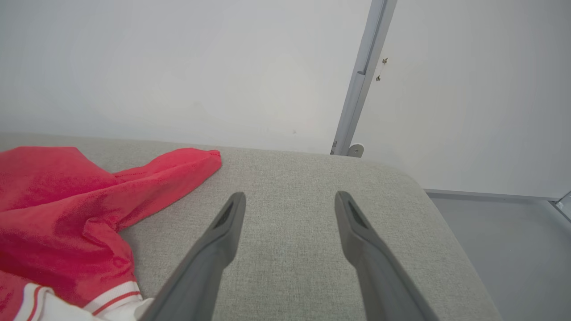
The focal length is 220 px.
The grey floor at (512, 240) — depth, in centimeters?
~72.2 centimeters.
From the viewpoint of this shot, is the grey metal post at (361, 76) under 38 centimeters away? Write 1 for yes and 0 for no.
0
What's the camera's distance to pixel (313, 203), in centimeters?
~29.1 centimeters.
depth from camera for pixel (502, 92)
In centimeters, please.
~53.7 centimeters.
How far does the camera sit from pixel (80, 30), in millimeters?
~376 millimeters.
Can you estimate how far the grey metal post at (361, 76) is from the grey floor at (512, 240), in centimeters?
~80.7 centimeters.
